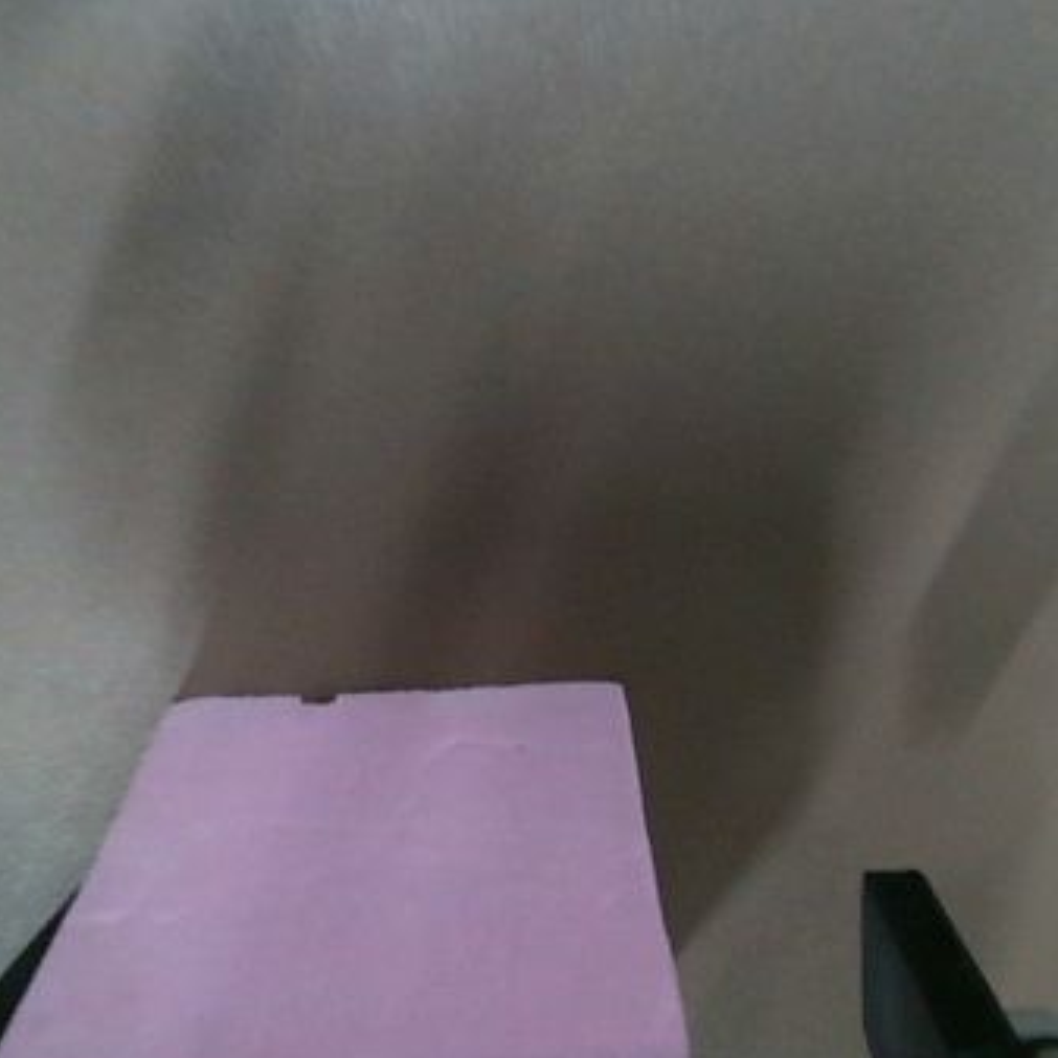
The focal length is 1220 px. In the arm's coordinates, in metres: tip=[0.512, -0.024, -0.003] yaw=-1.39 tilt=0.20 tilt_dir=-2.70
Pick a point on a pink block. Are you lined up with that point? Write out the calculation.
Pink block: at (362, 959)
Where the gripper would land: (508, 864)
Error right in the picture ≈ -0.012 m
Error up in the picture ≈ 0.028 m (measured parallel to the ground, though from here the point appears below the landing spot)
Picture right, in the arm's axes = (cos(yaw), sin(yaw)) = (cos(-1.39), sin(-1.39)) = (0.180, -0.984)
Picture up, in the arm's axes = (-sin(yaw), cos(yaw)) = (0.984, 0.180)
Move = error right × picture right + error up × picture up = -0.012 × (0.180, -0.984) + 0.028 × (0.984, 0.180) = (0.025, 0.017) m
New position = tip + move = (0.512, -0.024) + (0.025, 0.017) = (0.537, -0.007) m
Length of the move = √(0.025² + 0.017²) = 0.030 m
Lined up (within 0.02 m)? 0.030 ≥ 0.02, so no
